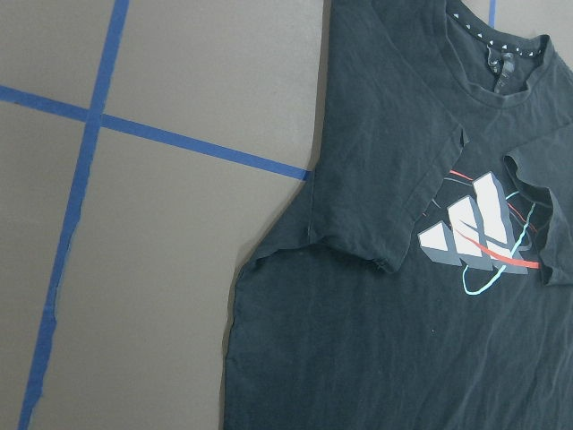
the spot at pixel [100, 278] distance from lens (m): 0.298
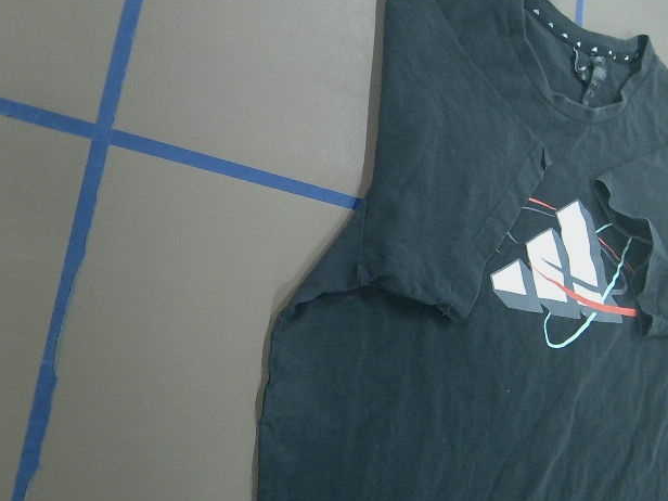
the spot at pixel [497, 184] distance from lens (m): 0.443
